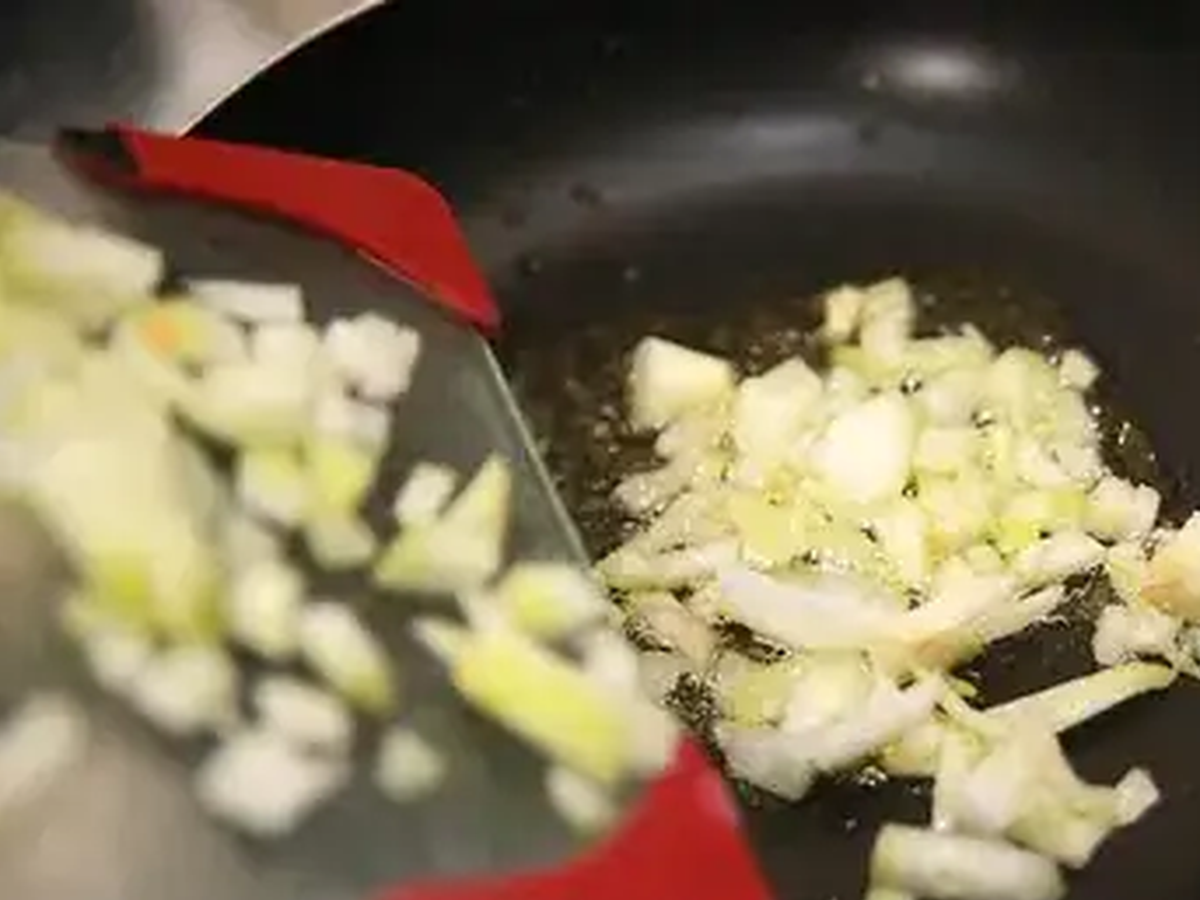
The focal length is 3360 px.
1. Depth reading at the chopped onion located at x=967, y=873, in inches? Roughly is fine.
19 inches.
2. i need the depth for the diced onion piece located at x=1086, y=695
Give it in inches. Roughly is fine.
That's 20 inches.
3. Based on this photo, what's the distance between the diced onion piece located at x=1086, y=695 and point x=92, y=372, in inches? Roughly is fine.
It's about 6 inches.
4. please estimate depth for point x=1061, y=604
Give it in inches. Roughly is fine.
Maybe 20 inches.
